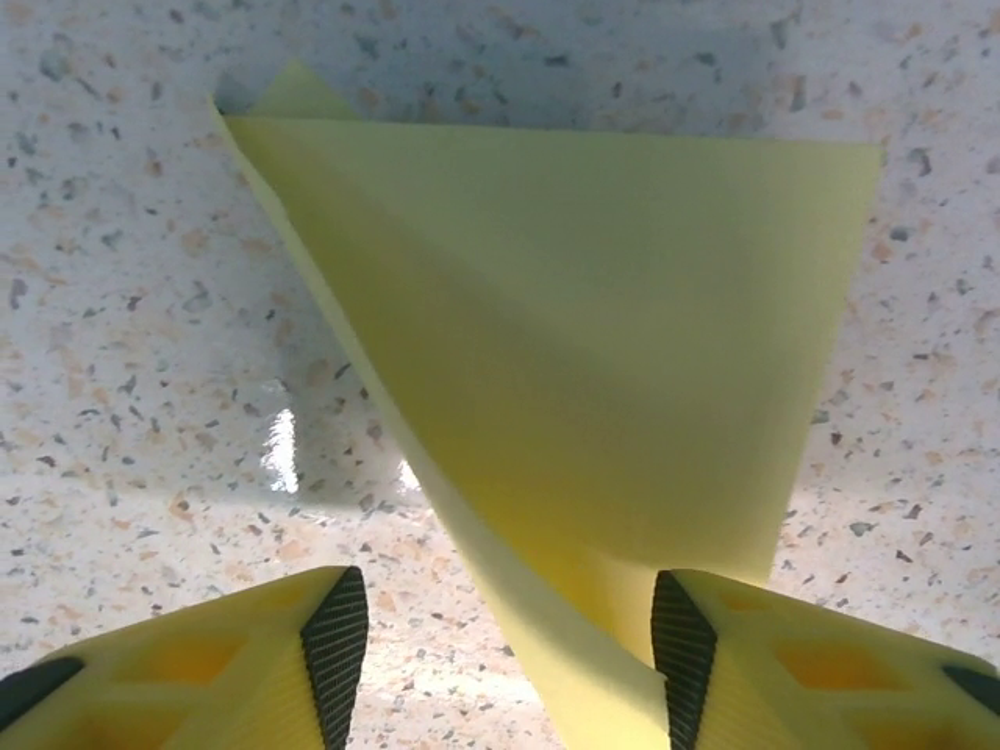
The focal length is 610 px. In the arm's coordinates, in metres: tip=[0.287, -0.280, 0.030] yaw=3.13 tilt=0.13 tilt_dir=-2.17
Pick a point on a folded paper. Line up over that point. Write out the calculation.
Folded paper: at (594, 344)
Spot straight below the gripper: (502, 534)
Gap right in the picture ≈ 0.015 m
Gap up in the picture ≈ 0.035 m
Picture right, in the arm's axes = (cos(yaw), sin(yaw)) = (cos(3.13), sin(3.13)) = (-1.000, 0.012)
Picture up, in the arm's axes = (-sin(yaw), cos(yaw)) = (-0.012, -1.000)
Move = gap right × picture right + gap up × picture up = 0.015 × (-1.000, 0.012) + 0.035 × (-0.012, -1.000) = (-0.015, -0.035) m
Goal = tip + move = (0.287, -0.280) + (-0.015, -0.035) = (0.272, -0.315) m
Distance to move = √((-0.015)² + (-0.035)²) = 0.038 m
Lined up already (within 0.02 m)? 0.038 ≥ 0.02, so no
